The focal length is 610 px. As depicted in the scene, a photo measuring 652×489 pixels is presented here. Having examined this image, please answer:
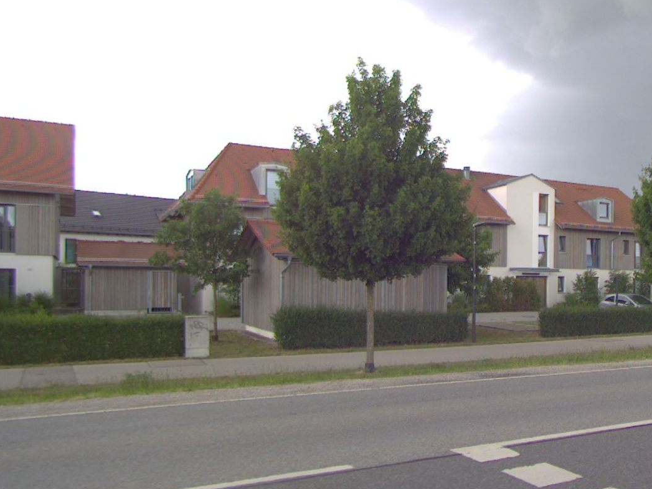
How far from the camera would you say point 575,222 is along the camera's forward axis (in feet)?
141

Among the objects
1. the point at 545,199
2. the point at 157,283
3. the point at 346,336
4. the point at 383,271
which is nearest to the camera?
the point at 383,271

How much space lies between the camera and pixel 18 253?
31686 millimetres

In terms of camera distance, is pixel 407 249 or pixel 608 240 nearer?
pixel 407 249

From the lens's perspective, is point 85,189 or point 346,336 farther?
point 85,189

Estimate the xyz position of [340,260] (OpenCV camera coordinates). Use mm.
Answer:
(358, 337, 14037)

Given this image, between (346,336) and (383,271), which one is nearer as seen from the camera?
(383,271)

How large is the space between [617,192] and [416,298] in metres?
36.5

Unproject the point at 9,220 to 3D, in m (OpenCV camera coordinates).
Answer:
(-14.54, -1.01, 31.78)

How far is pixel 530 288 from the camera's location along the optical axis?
38904 mm

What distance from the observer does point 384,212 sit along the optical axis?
41.2 ft

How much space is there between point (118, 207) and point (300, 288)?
155 ft

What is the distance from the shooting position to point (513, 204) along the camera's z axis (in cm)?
4199

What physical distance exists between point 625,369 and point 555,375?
162 cm

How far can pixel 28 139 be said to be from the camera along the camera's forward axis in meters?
34.6

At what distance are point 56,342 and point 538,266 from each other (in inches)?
1323

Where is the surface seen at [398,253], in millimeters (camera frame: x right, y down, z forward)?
(1594, 184, 13229)

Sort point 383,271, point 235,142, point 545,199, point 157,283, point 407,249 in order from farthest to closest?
point 545,199, point 235,142, point 157,283, point 383,271, point 407,249

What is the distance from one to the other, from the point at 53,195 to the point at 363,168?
2724 centimetres

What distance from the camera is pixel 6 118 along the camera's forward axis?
118 feet

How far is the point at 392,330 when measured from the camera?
20.9 meters

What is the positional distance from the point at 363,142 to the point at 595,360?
21.1 ft

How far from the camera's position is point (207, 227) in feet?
73.2
